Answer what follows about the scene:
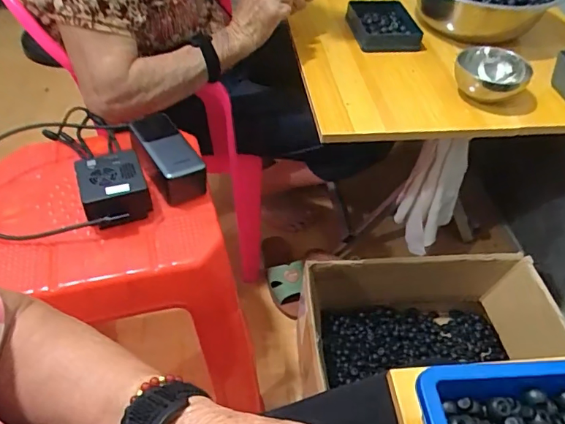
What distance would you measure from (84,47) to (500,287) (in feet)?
2.851

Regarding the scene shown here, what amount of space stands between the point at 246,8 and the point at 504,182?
2.064ft

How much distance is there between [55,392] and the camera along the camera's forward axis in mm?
309

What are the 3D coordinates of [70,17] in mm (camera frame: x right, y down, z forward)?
(-281, -258, 624)

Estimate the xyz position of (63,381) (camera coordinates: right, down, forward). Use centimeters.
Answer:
(-14.4, 11.2, 31.1)

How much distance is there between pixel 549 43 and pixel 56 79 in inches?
58.64

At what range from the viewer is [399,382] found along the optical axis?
0.423 meters

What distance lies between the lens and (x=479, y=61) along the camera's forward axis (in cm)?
74.1

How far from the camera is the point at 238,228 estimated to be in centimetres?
100.9

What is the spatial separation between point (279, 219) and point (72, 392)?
97.5 centimetres

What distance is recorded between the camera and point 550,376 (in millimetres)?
363

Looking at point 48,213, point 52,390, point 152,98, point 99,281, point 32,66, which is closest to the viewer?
point 52,390

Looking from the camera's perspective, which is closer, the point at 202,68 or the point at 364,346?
the point at 202,68

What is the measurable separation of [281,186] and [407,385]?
2.174 feet

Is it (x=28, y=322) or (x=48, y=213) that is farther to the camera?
(x=48, y=213)

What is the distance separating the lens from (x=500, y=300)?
3.184 ft

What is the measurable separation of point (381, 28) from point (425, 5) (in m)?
0.116

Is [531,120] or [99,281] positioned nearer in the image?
[99,281]

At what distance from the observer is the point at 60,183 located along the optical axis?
61.4 centimetres

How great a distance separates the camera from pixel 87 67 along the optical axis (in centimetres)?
64.4

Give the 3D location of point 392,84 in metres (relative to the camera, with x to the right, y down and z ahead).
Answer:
(0.188, -0.217, 0.800)

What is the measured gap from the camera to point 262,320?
1.058m

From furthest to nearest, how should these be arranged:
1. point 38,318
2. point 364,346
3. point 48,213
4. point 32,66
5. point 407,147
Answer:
point 32,66 → point 407,147 → point 364,346 → point 48,213 → point 38,318
